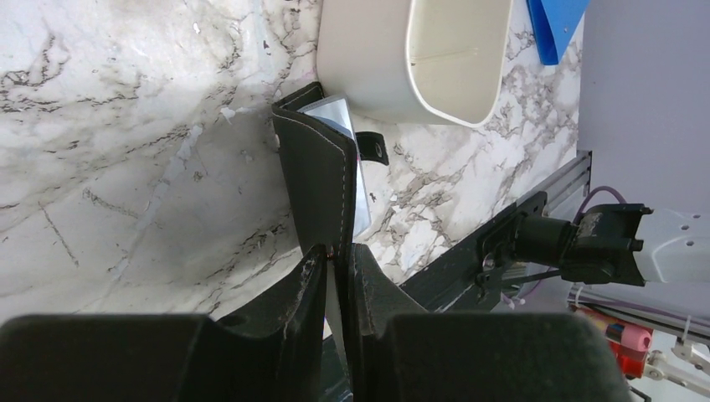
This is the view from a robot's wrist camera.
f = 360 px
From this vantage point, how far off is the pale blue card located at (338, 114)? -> About 214 mm from the camera.
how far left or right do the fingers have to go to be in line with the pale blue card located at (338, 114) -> Something like 4 mm to the left.
